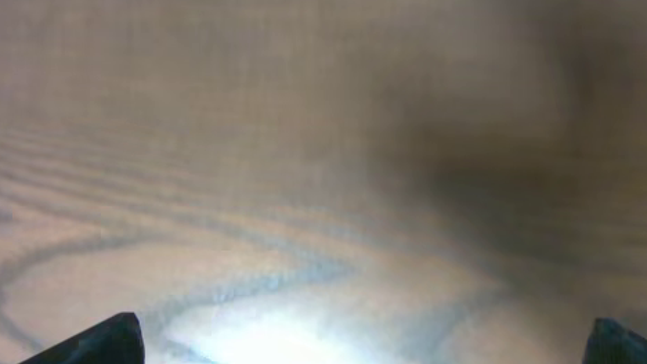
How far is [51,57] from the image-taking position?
0.282 metres

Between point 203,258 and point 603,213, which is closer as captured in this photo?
point 603,213

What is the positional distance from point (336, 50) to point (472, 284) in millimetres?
144

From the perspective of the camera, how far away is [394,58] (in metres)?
0.244

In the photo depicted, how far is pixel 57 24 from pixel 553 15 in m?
0.289

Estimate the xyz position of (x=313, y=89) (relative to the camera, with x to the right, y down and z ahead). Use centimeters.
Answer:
(-0.5, -5.1, 24.9)

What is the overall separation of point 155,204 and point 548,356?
8.49 inches

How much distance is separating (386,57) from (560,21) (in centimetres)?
9.5

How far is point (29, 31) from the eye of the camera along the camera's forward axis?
288 millimetres

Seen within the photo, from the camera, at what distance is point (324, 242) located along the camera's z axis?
0.761 feet

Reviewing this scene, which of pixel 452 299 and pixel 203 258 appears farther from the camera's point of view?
pixel 203 258

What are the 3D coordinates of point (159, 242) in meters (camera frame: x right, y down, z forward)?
(-0.087, 0.033, 0.248)

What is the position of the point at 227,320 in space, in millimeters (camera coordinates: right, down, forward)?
(-49, 71, 234)

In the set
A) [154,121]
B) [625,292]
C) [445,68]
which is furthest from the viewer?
[154,121]

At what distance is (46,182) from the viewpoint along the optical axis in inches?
10.51

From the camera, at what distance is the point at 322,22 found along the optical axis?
25.5cm

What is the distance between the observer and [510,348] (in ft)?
0.677

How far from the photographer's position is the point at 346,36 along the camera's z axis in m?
0.251

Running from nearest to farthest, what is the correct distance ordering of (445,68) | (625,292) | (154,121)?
(625,292) → (445,68) → (154,121)

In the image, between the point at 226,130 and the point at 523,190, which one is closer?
the point at 523,190

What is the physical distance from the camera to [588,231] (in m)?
0.209

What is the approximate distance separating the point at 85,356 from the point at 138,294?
0.580ft

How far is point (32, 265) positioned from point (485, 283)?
0.244m
